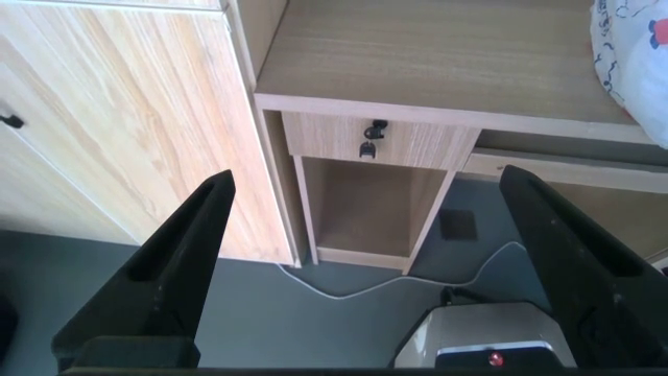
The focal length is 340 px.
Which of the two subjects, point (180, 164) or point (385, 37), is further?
point (180, 164)

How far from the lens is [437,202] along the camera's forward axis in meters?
0.697

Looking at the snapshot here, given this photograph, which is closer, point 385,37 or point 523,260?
point 385,37

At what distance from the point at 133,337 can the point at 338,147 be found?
0.507 meters

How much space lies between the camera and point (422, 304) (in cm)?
102.6

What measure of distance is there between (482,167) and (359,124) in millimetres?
224

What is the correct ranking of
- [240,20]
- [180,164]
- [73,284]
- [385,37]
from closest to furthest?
[240,20], [385,37], [180,164], [73,284]

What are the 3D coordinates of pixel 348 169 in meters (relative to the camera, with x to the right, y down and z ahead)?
(0.049, -0.086, 1.111)

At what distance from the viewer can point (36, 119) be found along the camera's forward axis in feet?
1.900

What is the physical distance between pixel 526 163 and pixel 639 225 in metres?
0.499

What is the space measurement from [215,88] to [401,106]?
255 mm

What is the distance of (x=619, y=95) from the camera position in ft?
1.477

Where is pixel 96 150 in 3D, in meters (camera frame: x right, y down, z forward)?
(-0.436, -0.085, 0.632)

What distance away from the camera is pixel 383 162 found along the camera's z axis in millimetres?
580

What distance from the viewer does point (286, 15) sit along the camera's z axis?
56.8 cm

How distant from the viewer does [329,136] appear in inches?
21.36

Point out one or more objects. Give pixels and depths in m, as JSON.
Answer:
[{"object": "small drawer lock", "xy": [368, 134], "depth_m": 0.502}]

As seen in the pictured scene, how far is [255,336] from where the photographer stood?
0.982 m
